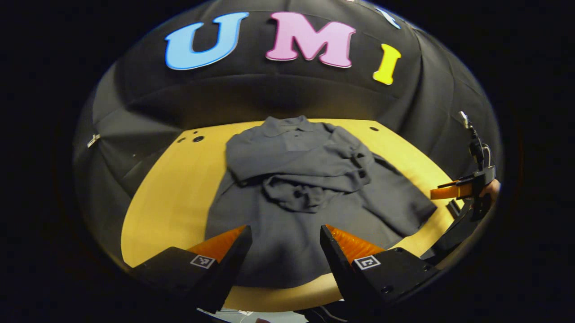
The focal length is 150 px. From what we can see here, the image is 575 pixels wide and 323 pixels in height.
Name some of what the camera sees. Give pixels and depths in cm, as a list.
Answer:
- wooden desk [170, 197]: 26.3 cm
- dark grey polo shirt [310, 197]: 24.9 cm

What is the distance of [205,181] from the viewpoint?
1.037 ft

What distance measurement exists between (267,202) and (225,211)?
0.086 meters

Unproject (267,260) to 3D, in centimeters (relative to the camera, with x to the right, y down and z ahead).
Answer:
(-2.8, 16.0, 16.7)

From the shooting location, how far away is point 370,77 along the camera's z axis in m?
0.472

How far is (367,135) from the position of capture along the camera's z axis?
546 mm

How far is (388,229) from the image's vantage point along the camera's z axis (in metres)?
0.198

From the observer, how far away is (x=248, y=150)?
393mm

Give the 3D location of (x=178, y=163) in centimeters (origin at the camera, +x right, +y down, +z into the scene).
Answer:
(-36.1, -1.0, 37.8)

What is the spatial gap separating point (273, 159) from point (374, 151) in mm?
366

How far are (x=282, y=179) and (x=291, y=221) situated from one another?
9.4cm

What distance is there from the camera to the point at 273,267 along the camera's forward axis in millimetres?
158

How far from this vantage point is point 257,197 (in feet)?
0.893

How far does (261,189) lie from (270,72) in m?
0.480

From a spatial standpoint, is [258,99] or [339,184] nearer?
[339,184]

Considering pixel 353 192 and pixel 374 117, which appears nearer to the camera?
pixel 353 192

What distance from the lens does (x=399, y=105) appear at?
613 millimetres

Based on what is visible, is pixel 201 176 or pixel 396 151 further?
pixel 396 151
